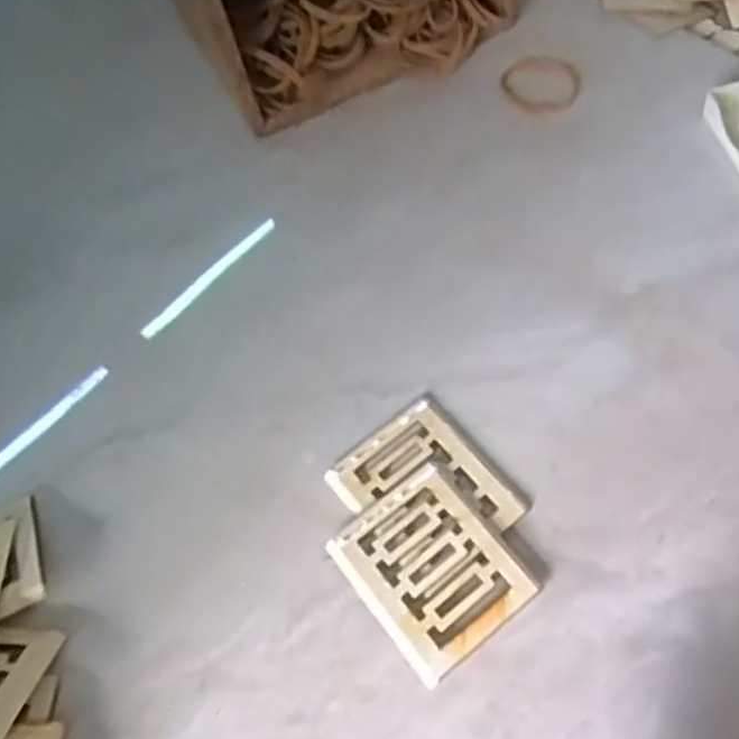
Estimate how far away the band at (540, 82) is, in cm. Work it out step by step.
Endpoints: (499, 85), (582, 85)
True span ≈ 5.6 cm
Span in the image = 582 − 499 = 83 px
Focal length ≈ 830 px
Depth = focal length × true span / span in the image = 830 × 5.6 / 83 = 56.0 cm
